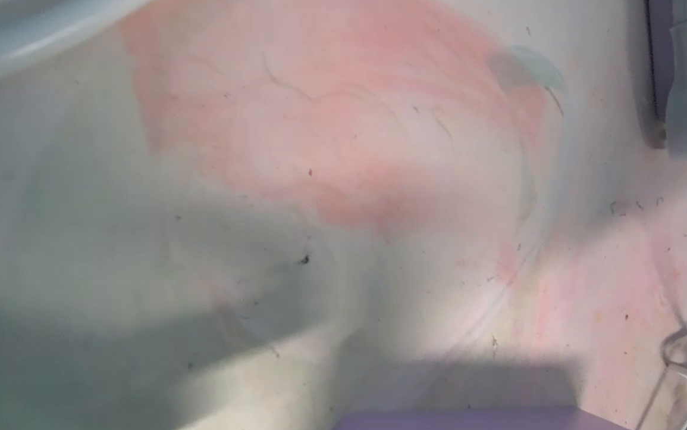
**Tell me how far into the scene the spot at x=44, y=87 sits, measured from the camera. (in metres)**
0.084

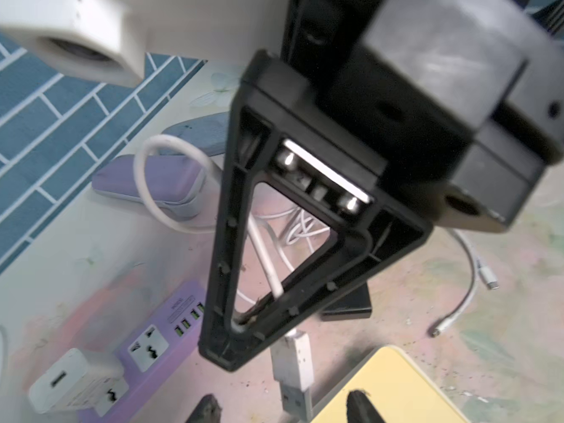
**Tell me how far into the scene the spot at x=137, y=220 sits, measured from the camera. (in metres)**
0.410

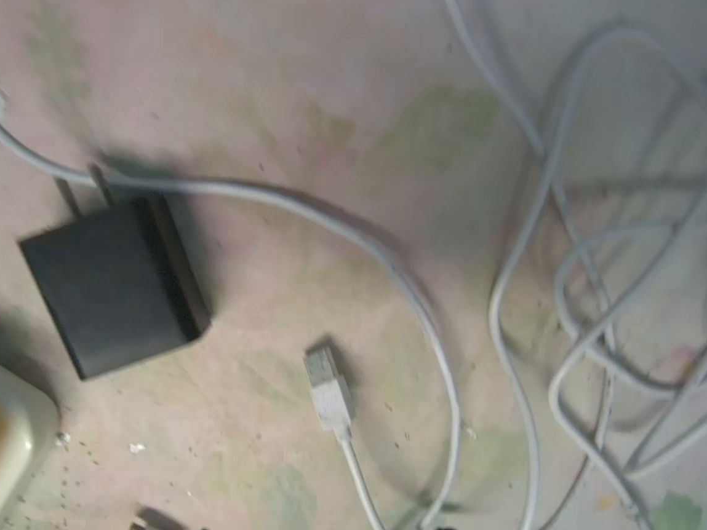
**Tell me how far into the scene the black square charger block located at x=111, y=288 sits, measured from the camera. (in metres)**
0.135

